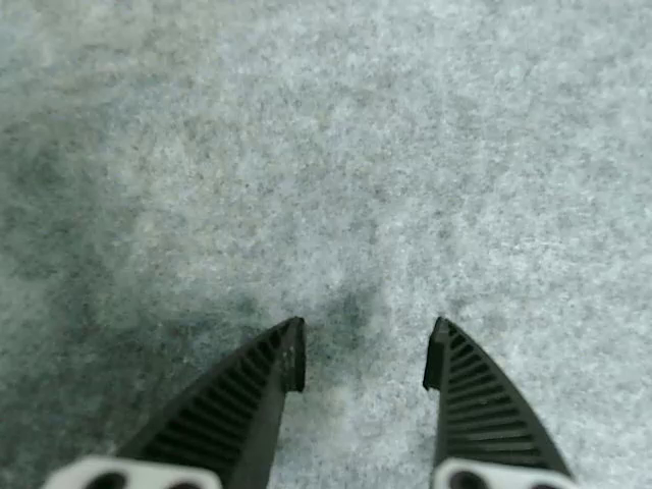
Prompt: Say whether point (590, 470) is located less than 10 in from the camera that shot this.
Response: yes

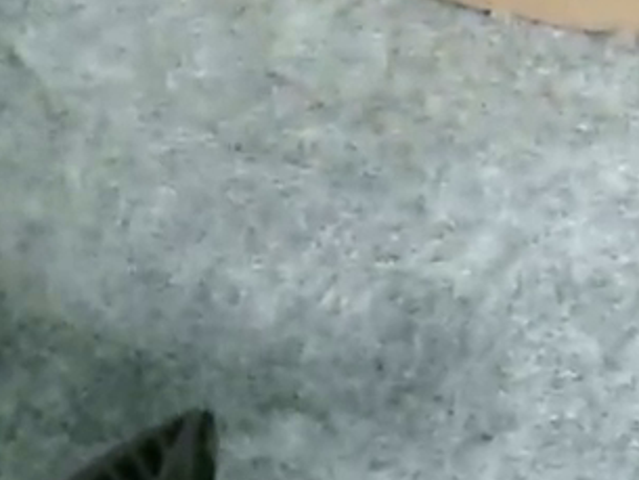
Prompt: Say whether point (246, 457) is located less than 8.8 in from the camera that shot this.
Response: yes

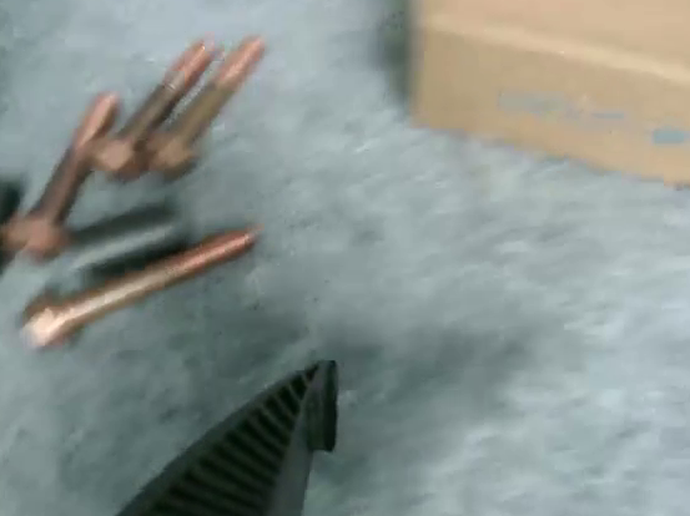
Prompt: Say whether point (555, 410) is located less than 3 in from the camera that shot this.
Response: no

